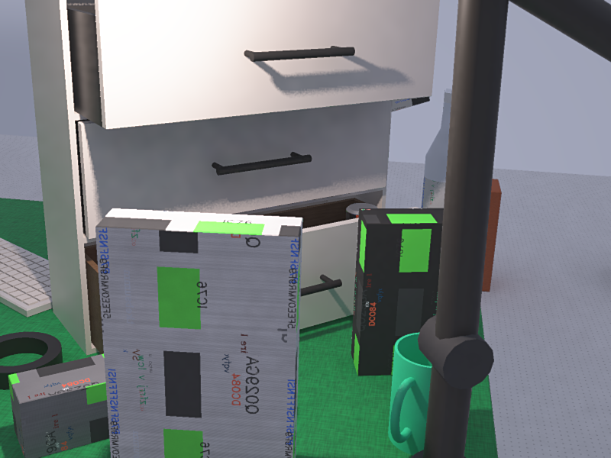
1. how far away is the box located at (200,333) from the spot at (563,325)
Give it in inches. Number only.
109.5
2. the depth at the box located at (200,333)? Give it in inches. Number only.
29.9
3. What distance is the spot at (23,340) from the camera at? Give it in inches. Number only.
41.4
4. Which sits further from the lens, the spot at (563,325) or the spot at (352,283)?
spot at (563,325)
5. Which is at a greater distance from the camera, the spot at (331,75) or the spot at (418,205)?
spot at (418,205)
